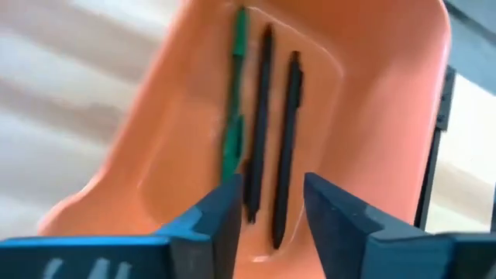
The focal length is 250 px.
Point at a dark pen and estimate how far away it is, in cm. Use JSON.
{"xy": [295, 74], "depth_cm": 19.6}
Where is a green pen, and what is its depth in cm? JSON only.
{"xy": [233, 136], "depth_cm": 17.9}
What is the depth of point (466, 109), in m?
0.259
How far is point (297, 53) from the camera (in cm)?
20.1
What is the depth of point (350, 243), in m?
0.066
